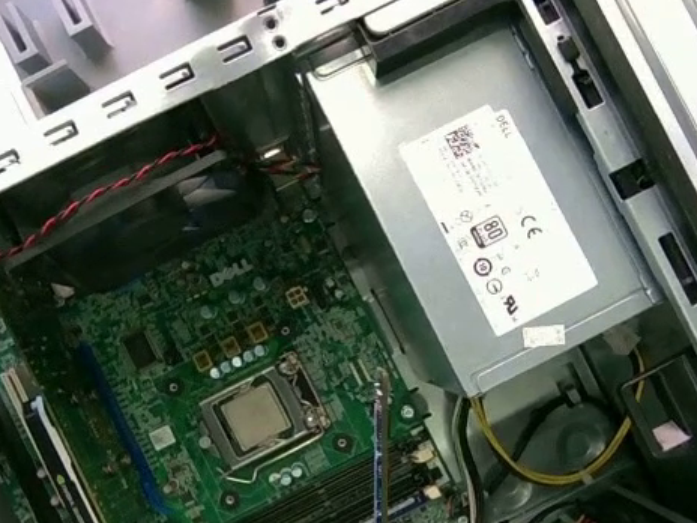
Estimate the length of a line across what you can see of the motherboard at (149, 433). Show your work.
Actual span: about 24.2 cm
Edge pixels: (6, 495), (379, 335)
Span in the image = sqrt((379 - 6)^2 + (495 - 335)^2) = 406 px
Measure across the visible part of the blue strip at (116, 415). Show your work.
Actual span: about 11.2 cm
Edge pixels: (82, 342), (163, 514)
Span in the image = sqrt((163 - 82)^2 + (514 - 342)^2) = 190 px
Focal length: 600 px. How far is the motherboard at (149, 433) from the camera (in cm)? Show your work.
Distance from the camera = focal length * actual span / span in the image = 600 * 24.2 / 406 = 35.8 cm
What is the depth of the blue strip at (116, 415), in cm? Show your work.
Distance from the camera = focal length * actual span / span in the image = 600 * 11.2 / 190 = 35.4 cm
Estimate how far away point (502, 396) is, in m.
0.366
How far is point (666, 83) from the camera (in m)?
0.201
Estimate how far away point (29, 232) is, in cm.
21.7
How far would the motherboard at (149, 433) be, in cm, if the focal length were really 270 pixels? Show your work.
Distance from the camera = focal length * actual span / span in the image = 270 * 24.2 / 406 = 16.1 cm
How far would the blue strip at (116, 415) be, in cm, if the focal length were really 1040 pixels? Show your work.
Distance from the camera = focal length * actual span / span in the image = 1040 * 11.2 / 190 = 61.3 cm
